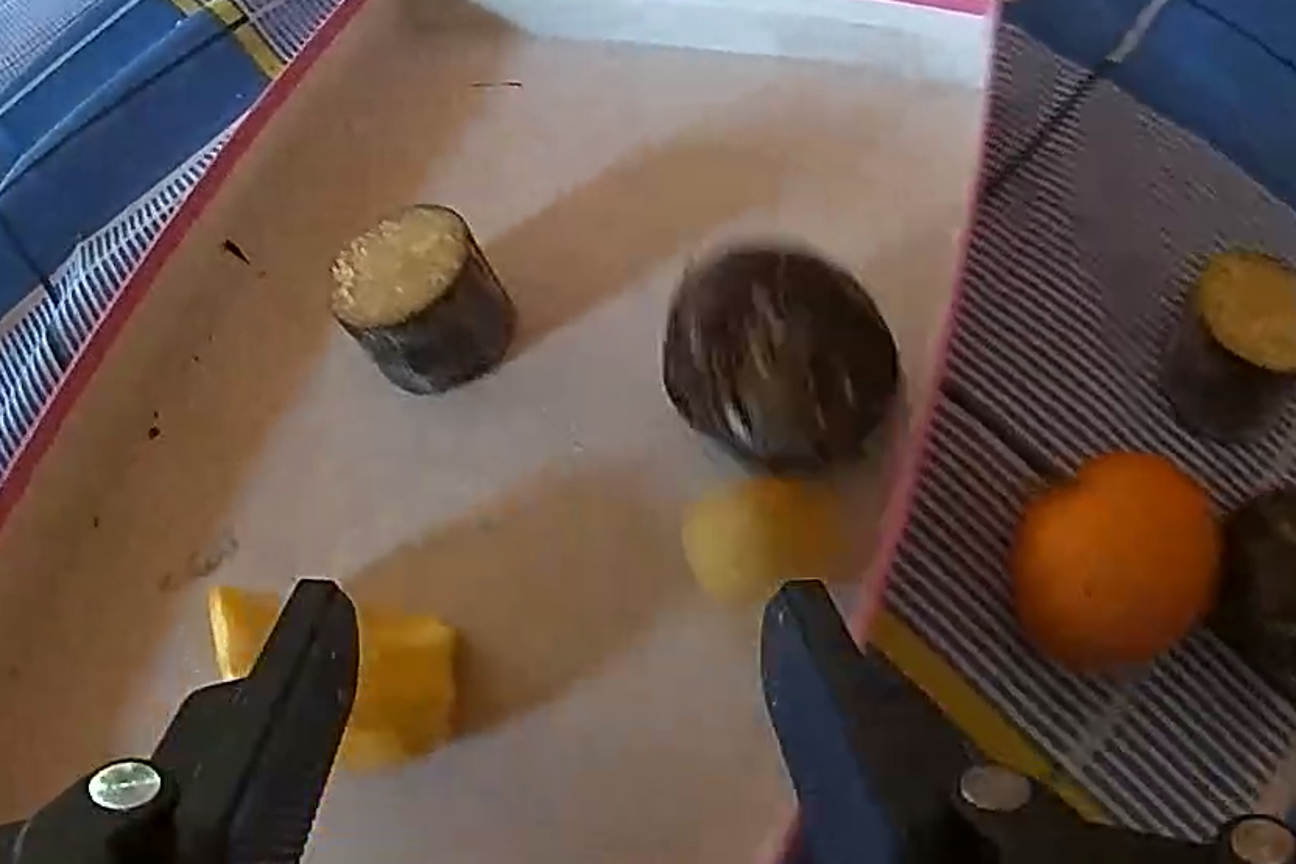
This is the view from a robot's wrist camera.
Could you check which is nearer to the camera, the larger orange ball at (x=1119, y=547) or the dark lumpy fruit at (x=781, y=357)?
The larger orange ball.
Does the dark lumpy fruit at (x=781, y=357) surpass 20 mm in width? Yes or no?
Yes.
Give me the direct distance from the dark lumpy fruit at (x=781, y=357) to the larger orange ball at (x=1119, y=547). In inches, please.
Approximately 2.7 in.
